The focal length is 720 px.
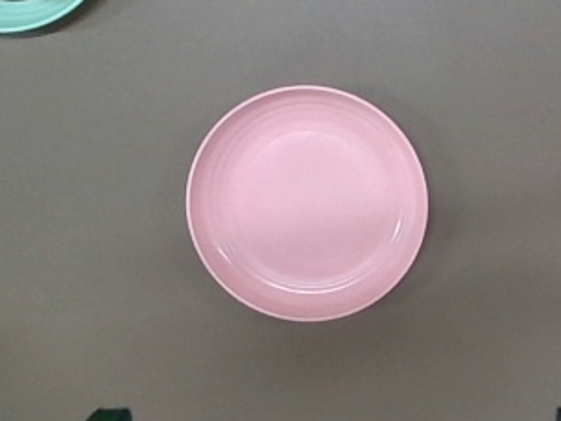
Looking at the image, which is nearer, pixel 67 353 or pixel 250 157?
pixel 250 157

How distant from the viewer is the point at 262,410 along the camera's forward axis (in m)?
0.66

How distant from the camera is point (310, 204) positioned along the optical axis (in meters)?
0.61

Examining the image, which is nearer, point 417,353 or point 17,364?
point 417,353

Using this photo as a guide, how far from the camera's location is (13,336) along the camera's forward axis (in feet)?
2.23

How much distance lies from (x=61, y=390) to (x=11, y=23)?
0.32 meters

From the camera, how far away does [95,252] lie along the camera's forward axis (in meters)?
0.65

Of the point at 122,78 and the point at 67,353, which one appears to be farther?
the point at 67,353

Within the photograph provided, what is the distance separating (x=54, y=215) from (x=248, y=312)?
0.609 ft

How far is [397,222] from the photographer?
605mm

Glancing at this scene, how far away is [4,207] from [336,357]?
31.4 cm

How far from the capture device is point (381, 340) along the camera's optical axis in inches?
25.03

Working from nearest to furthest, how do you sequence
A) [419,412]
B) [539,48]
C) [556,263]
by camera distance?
[539,48], [556,263], [419,412]

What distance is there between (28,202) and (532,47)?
0.45 meters

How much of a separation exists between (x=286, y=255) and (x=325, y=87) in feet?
0.49

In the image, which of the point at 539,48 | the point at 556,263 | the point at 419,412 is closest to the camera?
the point at 539,48

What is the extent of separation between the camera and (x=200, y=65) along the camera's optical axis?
60.4 cm

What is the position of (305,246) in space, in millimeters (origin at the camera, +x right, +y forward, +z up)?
(23, 623, -30)

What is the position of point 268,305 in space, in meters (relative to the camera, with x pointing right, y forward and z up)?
(-0.008, 0.626, -0.080)

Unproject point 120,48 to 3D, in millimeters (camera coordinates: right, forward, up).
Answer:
(-130, 610, 135)

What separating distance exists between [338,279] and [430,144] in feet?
0.46

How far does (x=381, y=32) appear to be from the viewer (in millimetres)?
577

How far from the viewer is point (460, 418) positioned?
0.64m
